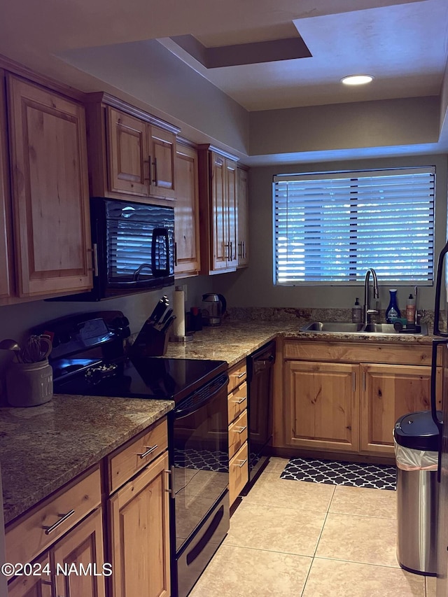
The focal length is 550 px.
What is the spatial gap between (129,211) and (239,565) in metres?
1.71

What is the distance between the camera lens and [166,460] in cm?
212

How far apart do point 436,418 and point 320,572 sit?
3.36 ft

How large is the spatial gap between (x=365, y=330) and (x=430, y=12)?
2260 millimetres

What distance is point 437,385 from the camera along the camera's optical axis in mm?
3508

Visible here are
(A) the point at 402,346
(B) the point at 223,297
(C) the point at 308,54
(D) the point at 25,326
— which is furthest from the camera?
(B) the point at 223,297

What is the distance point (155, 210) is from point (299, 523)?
1.83 meters

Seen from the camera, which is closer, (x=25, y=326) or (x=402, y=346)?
(x=25, y=326)

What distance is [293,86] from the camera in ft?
10.8

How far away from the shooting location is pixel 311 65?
2.87 meters

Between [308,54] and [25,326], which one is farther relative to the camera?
[308,54]

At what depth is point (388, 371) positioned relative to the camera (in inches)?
142

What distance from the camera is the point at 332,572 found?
2516 millimetres

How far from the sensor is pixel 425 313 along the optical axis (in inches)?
158

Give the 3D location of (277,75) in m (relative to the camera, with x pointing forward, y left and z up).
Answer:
(3.03, -0.30, 1.23)

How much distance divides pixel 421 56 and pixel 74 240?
1.96 meters

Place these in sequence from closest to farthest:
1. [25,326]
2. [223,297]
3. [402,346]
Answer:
[25,326]
[402,346]
[223,297]

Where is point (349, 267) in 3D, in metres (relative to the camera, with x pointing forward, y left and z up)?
(4.26, -0.97, 0.24)

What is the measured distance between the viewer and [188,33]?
178cm

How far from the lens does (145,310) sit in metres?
3.34

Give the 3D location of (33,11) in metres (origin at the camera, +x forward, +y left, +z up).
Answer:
(1.56, 0.54, 0.81)

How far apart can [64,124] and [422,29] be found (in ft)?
5.26
